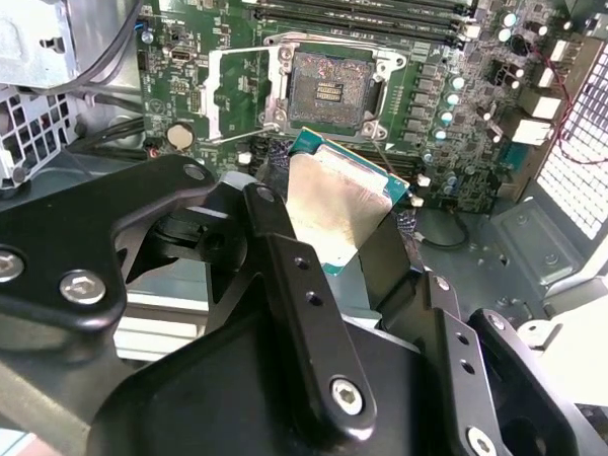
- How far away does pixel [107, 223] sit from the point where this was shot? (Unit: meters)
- About 0.077 m
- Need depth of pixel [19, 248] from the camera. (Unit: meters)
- About 0.064 m
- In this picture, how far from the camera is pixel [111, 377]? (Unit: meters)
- About 0.062 m
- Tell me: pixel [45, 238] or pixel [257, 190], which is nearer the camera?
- Pixel [45, 238]
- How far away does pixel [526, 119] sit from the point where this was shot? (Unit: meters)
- About 0.284 m
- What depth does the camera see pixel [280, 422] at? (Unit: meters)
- About 0.061 m
